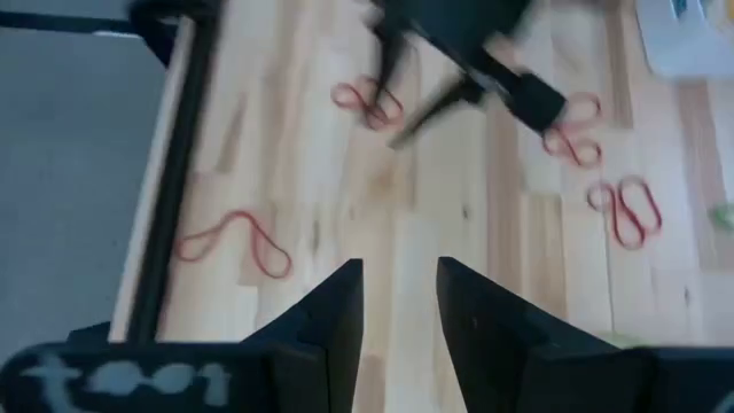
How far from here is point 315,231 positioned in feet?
1.274

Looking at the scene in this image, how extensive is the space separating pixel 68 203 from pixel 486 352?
160.3 cm

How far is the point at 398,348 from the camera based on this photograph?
14.17 inches

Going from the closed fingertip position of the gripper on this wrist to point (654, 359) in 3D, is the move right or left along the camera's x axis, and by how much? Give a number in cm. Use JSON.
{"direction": "right", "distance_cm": 1.8}

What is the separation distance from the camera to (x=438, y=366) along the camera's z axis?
1.167 feet

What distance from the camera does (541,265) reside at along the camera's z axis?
0.379 meters

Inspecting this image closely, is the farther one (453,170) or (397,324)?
(453,170)

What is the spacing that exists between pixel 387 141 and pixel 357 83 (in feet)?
0.266

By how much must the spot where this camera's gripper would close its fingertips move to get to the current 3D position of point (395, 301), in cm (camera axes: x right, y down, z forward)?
(1.6, 7.2, 26.1)

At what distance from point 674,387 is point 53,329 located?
5.170ft

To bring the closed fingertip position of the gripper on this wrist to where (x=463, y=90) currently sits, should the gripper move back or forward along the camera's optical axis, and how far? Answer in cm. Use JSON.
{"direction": "forward", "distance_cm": 14.2}

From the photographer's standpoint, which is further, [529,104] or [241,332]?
[241,332]

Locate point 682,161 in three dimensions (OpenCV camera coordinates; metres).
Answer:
(0.347, -0.054, 0.406)

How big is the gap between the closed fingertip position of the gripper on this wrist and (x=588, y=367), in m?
0.066

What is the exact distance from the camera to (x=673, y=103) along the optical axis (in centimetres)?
42.4

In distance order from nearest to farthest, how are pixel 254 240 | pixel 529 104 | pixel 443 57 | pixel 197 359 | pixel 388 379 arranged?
pixel 197 359 → pixel 529 104 → pixel 388 379 → pixel 254 240 → pixel 443 57

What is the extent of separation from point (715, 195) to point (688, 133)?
74 millimetres

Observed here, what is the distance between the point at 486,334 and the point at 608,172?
1.354 feet

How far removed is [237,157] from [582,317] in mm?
394

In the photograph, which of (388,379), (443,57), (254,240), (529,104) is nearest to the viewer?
(529,104)

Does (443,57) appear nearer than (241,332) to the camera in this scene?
No

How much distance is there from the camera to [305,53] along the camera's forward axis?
0.441 m

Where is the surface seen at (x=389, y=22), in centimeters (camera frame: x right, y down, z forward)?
(1.3, -12.5, 24.6)

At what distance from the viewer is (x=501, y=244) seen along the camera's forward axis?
1.261ft

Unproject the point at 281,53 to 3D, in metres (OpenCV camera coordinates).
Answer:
(-0.105, -0.187, 0.442)

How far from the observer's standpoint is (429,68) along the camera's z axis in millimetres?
436

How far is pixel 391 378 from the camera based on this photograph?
1.159 ft
